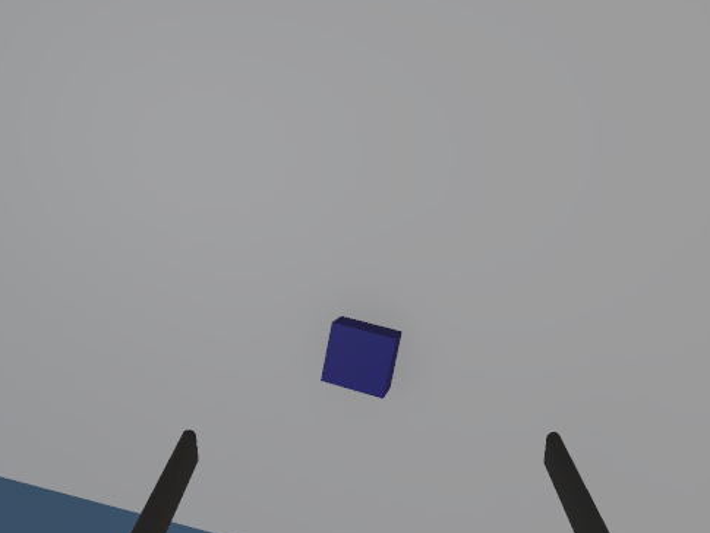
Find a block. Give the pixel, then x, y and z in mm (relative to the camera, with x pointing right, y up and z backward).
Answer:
(360, 356), at (2, -26, -170)

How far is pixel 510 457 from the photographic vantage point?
0.17m

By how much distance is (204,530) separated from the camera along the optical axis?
0.20 m

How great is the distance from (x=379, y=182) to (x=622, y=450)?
0.10 meters

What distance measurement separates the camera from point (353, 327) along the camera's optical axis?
170 millimetres

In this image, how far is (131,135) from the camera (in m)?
0.19

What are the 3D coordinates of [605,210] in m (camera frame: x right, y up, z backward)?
(0.069, 0.016, -0.157)

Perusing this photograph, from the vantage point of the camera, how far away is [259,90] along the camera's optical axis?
7.07 inches

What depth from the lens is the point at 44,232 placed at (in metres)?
0.21

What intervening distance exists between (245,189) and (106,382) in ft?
0.28

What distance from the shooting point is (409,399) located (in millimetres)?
178

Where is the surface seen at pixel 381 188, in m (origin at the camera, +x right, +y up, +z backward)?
(0.008, 0.024, -0.173)

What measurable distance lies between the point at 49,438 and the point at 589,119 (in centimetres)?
21.3

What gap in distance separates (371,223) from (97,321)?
0.10m

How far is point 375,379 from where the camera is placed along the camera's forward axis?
0.17 metres
